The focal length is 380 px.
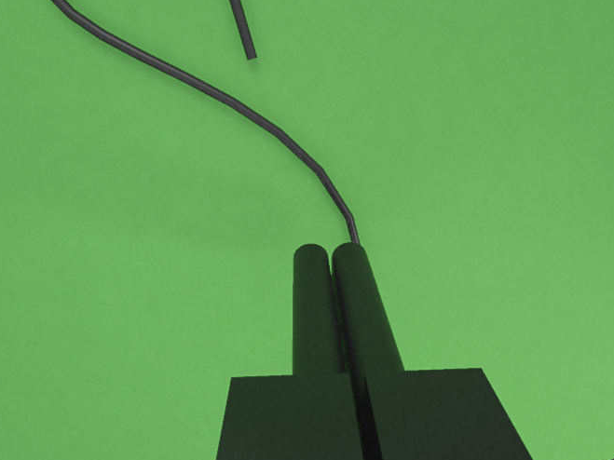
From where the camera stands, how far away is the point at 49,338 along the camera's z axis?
0.173 metres

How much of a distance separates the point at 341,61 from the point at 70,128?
9.5 centimetres

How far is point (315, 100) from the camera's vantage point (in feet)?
0.426

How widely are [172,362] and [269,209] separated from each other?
93mm

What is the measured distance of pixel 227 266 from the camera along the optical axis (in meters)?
0.159

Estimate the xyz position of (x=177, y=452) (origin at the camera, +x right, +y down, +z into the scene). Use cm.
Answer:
(-7.3, 12.4, 21.2)

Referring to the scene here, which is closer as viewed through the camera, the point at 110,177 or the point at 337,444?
the point at 337,444

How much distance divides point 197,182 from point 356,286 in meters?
0.073

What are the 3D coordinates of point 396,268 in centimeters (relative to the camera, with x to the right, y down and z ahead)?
(3.8, 1.6, 16.1)

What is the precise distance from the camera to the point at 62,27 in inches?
4.65

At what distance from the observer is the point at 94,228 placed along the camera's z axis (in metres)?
0.149

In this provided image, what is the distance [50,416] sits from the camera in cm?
19.6

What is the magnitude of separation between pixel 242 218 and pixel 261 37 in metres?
0.064

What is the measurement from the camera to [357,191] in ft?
0.476

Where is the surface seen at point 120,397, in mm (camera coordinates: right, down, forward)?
(-94, 84, 191)

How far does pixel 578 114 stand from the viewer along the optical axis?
135 millimetres

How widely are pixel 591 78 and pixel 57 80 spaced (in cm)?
17.8

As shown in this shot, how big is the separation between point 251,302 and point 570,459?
8.61 inches

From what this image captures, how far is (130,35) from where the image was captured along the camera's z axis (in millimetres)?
120
